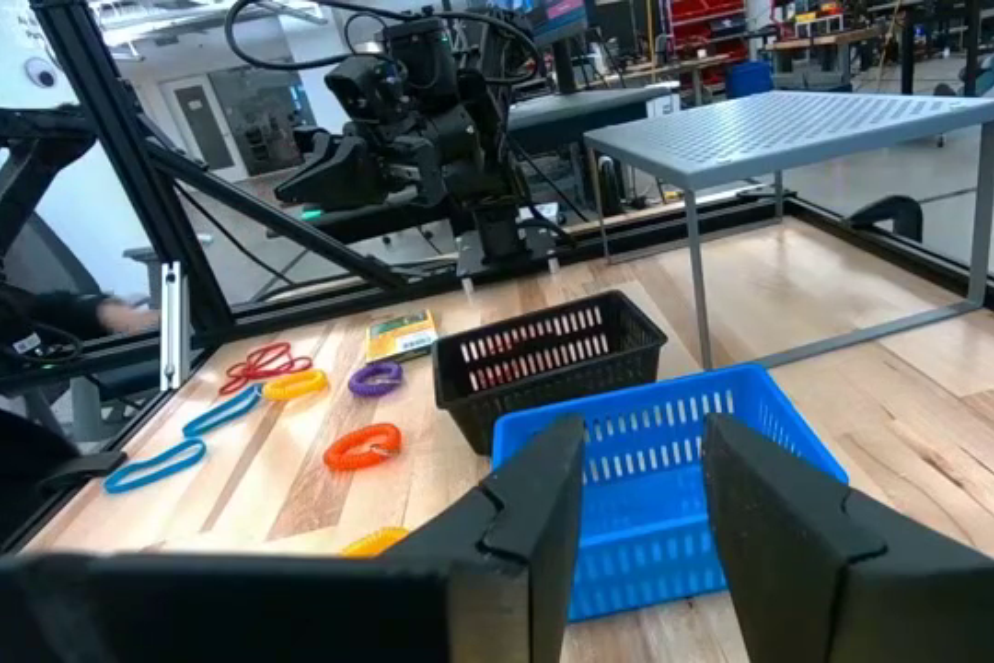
The forward offset of the blue bin seen at (648, 562) from the gripper's fingertips along the approach axis is 11 cm.
The forward offset of the orange coil seen at (378, 435) from the gripper's fingertips along the approach axis is 30 cm.
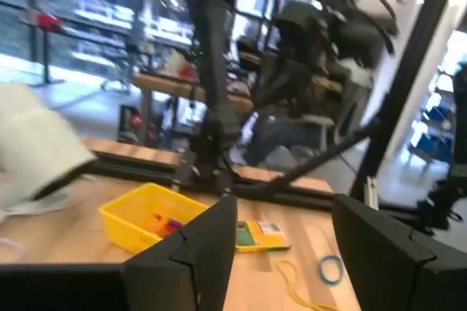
The forward offset of the yellow bin seen at (129, 212) from the gripper's fingertips along the approach axis is 28 cm.
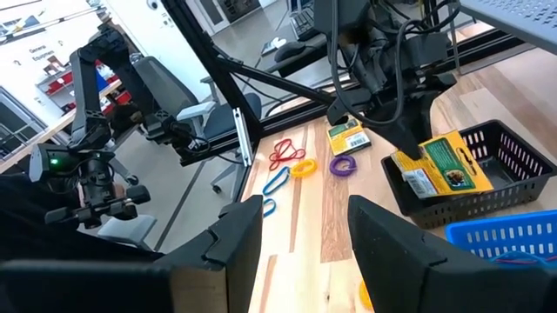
The forward offset of the yellow card packet seen at (446, 174) from the gripper's fingertips along the approach axis is 19 cm.
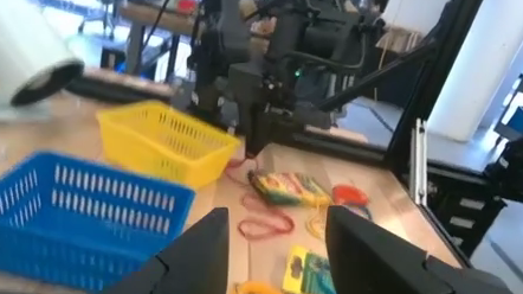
The forward offset of the blue bin seen at (72, 218) from the gripper's fingertips along the approach axis is 23 cm.
